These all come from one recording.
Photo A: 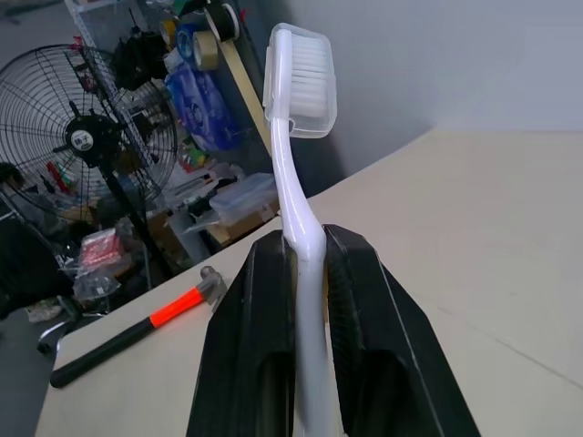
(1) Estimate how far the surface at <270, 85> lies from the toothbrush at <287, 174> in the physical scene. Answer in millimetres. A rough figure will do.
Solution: About 39 millimeters, straight-line.
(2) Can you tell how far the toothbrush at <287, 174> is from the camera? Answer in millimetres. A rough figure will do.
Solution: Approximately 107 millimeters.
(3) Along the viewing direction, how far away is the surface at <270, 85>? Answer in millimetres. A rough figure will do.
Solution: It's 126 millimeters away.
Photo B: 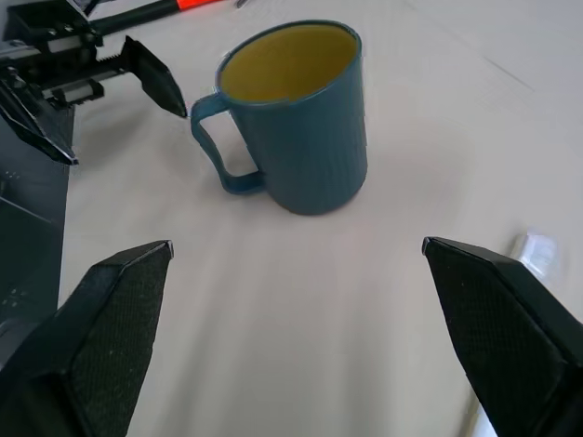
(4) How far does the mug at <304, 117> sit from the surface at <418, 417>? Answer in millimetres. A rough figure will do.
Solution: My estimate is 152 millimeters.
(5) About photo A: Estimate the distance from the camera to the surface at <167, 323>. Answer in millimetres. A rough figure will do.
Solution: The surface at <167, 323> sits about 471 millimeters away.
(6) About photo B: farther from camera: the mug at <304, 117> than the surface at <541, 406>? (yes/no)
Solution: Yes.
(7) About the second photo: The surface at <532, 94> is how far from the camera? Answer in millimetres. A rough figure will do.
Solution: That's 294 millimeters.
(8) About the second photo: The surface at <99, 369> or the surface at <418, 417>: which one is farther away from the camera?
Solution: The surface at <418, 417> is farther.
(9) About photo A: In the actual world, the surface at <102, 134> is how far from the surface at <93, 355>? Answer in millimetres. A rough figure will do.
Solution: Estimated: 874 millimeters.
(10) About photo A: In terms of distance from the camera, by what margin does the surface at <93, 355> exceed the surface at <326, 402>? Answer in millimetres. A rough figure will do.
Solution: 364 millimeters farther.
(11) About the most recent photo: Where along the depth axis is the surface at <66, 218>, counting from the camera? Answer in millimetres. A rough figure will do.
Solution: 281 millimeters or so.
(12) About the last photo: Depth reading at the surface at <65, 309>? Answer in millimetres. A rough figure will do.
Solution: 64 millimeters or so.
